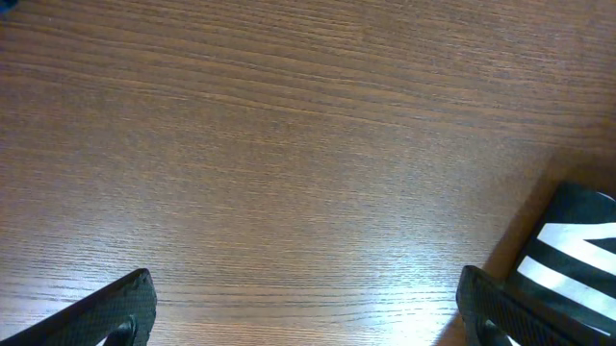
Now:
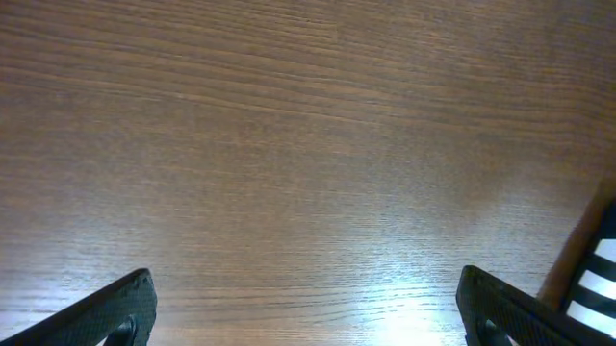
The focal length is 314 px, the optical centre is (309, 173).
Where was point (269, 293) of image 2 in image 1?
[288, 292]
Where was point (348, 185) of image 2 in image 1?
[369, 187]
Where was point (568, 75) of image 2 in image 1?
[599, 79]
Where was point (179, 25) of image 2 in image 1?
[208, 26]
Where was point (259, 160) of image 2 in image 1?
[281, 160]
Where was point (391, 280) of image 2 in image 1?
[409, 283]
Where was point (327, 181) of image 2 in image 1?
[348, 182]
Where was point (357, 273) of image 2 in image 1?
[376, 275]
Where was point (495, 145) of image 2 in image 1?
[520, 149]
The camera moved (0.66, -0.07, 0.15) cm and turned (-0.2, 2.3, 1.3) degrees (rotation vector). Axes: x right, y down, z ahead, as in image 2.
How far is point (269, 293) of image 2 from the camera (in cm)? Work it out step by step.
Match in image 1: (288, 292)
Lens distortion: small
Corrected for the turn = (288, 292) rotated by (0.2, -2.3, -1.3) degrees = (278, 292)
Parallax in x = 278 - 269 = 9 px, too small to triangulate
Depth ~ 24.9 cm
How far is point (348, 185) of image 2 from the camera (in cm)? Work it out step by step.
Match in image 1: (369, 187)
Lens distortion: small
Corrected for the turn = (369, 187) rotated by (0.2, -2.3, -1.3) degrees = (356, 185)
Parallax in x = 356 - 348 = 8 px, too small to triangulate
Depth ~ 23.3 cm
